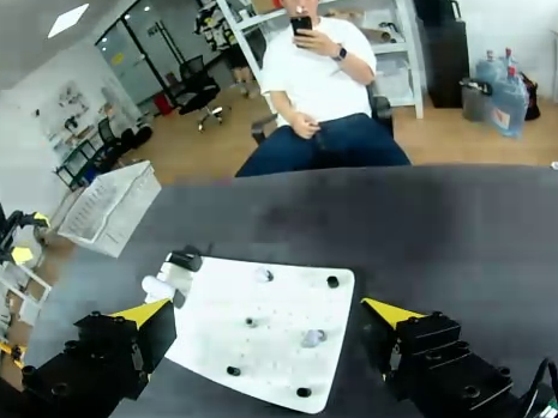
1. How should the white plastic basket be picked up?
Grip it by its rim
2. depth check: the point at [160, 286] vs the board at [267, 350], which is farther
point at [160, 286]
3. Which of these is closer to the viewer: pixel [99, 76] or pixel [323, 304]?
pixel [323, 304]
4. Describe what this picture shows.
Two black grippers with yellow tips reach over a dark table toward a white board with small dark and grey items on it, while a person in a white shirt sits across the table holding a phone in a workshop-like room.
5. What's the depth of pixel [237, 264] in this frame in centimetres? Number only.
33.4
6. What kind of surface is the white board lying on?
A dark tabletop
